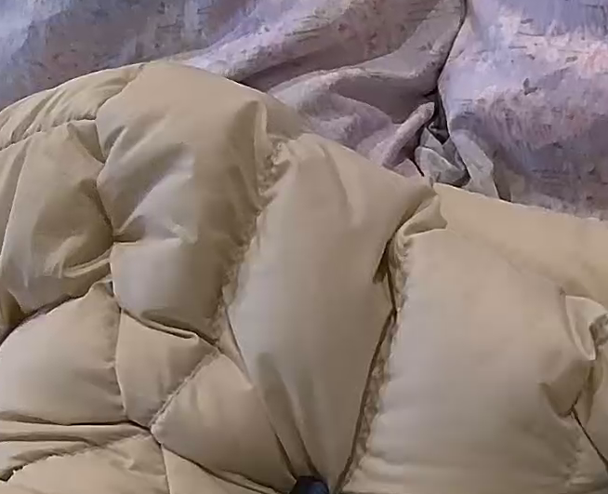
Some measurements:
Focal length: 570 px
Q: Judge whether pixel column 249, row 105 lies more than 20 cm away from the camera.
A: No
Q: Tell me the distance from the viewpoint to pixel column 405, row 150. Tell me briefly.
A: Roughly 23.4 cm from the viewpoint.
Q: Estimate how far pixel column 249, row 105 lies from pixel column 59, row 391 in the physical scene. Tell me briefly.
A: Just about 7.1 cm.
